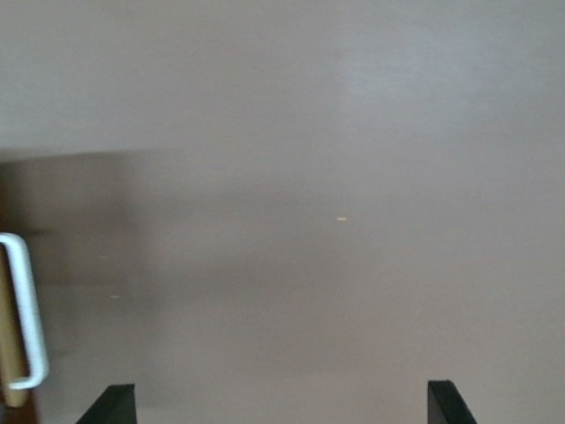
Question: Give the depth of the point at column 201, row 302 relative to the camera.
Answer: 26.0 in

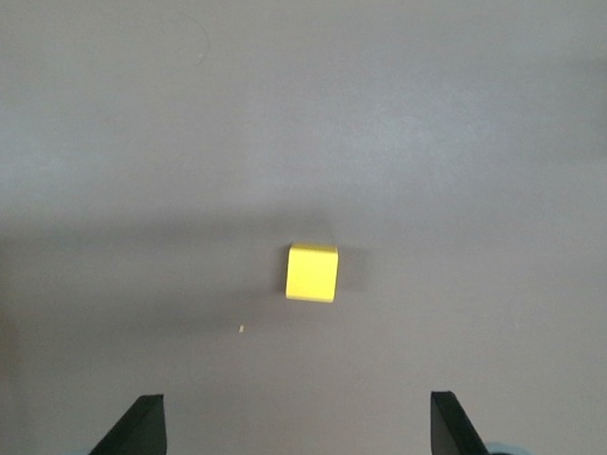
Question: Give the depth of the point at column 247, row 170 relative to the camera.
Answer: 19.7 in

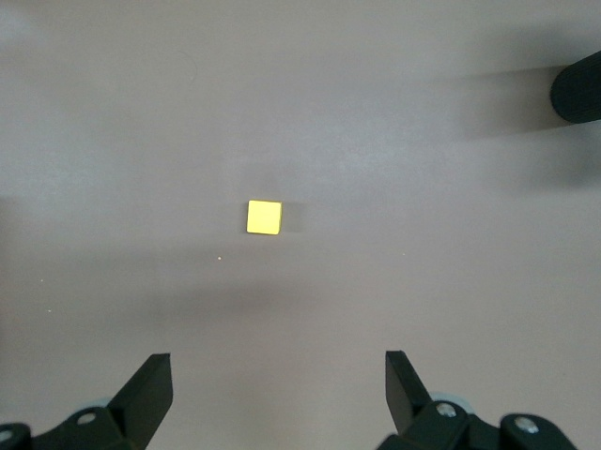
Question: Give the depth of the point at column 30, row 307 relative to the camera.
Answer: 24.7 in

